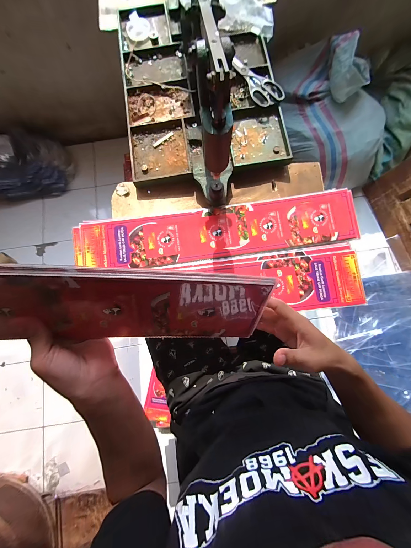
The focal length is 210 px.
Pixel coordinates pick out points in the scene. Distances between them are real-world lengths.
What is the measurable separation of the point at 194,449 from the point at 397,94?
1.78m

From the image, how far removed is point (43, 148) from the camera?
1.33 meters

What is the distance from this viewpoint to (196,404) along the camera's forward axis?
1.533ft

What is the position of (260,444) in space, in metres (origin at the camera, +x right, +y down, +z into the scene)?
(0.079, 0.246, 0.306)

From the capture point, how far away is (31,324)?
0.773 feet

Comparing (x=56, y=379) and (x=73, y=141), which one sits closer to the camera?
(x=56, y=379)

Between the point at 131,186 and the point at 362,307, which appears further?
the point at 362,307

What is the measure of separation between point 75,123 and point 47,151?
27.4 cm

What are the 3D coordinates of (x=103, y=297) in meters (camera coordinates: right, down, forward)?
(-0.111, 0.026, 0.230)

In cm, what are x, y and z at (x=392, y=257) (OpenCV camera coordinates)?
(105.2, -9.5, 119.2)

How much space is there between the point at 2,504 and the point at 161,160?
5.118 feet

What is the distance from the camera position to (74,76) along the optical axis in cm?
112.7

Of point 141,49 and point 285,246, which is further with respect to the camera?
point 141,49

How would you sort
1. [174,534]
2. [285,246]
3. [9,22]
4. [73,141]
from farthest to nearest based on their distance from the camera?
[73,141] > [9,22] > [285,246] > [174,534]

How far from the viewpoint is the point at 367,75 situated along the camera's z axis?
0.96m

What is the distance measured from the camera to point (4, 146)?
133.9 centimetres

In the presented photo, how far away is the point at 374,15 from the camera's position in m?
1.02

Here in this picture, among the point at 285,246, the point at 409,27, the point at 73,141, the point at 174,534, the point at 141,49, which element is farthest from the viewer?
the point at 73,141

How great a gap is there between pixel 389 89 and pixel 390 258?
2.959ft

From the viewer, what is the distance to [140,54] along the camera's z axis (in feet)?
1.83

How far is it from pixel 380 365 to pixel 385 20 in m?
1.68

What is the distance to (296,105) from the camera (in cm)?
100.7

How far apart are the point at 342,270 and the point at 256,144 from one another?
34.1 centimetres
